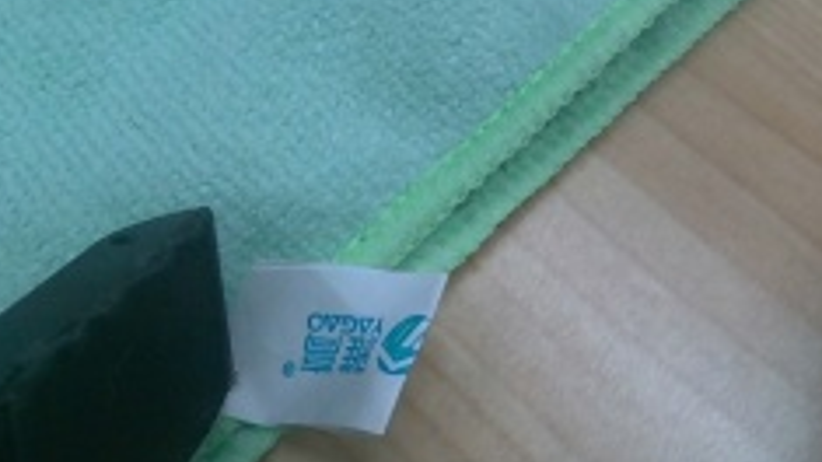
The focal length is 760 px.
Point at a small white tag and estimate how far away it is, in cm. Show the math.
Location: (330, 323)
Edge pixels: (328, 429), (341, 269)
Size in pixels = √((341 - 328)² + (429 - 269)²) = 161 px
Real size ≈ 2.0 cm
Depth = focal length · real size / size in pixels = 760 · 2.0 / 161 = 9.4 cm
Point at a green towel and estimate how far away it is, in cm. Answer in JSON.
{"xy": [292, 1], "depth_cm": 12.2}
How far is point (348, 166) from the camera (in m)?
0.110
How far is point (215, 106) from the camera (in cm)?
11.5
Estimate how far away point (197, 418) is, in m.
0.078
